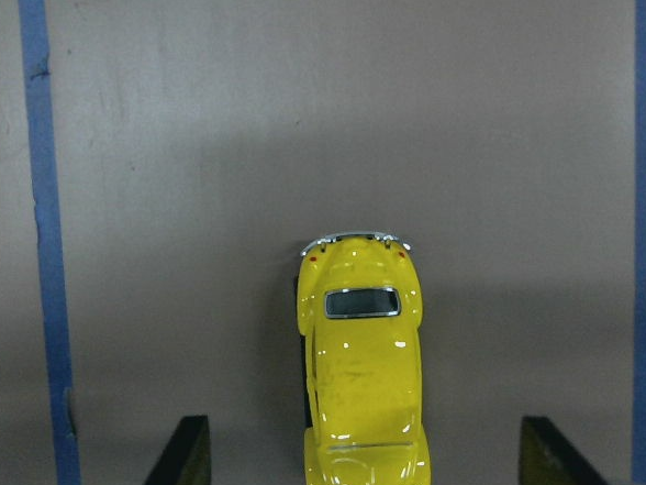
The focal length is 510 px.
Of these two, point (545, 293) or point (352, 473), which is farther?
point (545, 293)

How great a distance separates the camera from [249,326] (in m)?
0.206

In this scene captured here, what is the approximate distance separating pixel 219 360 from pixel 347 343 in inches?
2.50

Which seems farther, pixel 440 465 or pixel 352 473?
pixel 440 465

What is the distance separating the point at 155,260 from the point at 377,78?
0.372ft

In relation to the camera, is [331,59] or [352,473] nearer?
[352,473]

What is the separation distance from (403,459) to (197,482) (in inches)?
2.88

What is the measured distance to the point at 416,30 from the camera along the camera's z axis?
0.196 meters

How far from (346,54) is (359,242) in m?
0.075

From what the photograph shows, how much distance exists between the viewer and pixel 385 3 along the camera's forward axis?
0.195 metres

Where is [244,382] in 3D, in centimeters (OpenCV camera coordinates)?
(-3.2, 5.7, 20.8)

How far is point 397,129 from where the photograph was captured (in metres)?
0.199

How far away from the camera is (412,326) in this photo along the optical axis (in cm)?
17.5

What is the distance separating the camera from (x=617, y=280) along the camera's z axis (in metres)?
0.203

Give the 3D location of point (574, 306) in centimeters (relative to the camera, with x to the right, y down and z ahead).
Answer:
(10.1, 2.6, 20.4)

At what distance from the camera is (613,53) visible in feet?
0.644

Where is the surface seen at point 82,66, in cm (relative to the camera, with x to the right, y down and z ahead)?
(-9.4, -6.9, 19.8)

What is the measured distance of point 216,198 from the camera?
202mm

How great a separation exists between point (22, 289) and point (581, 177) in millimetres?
228

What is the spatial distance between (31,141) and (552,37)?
20.7 cm

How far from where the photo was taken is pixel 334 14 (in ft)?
0.643
